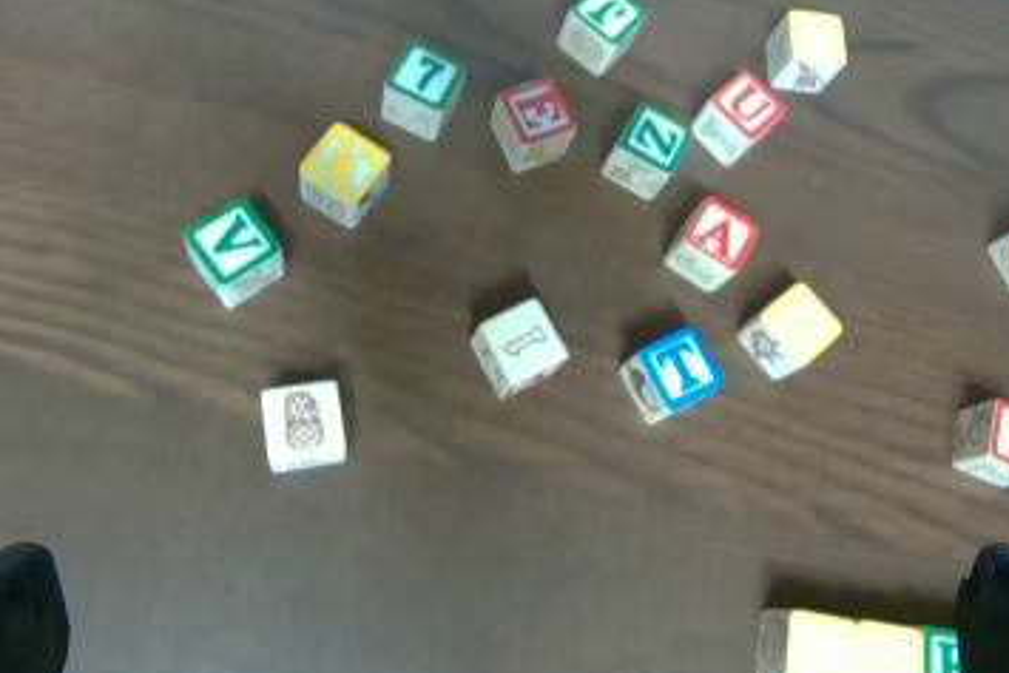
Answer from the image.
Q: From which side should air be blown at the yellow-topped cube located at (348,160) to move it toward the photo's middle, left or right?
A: left
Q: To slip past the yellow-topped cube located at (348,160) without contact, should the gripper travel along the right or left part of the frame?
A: right
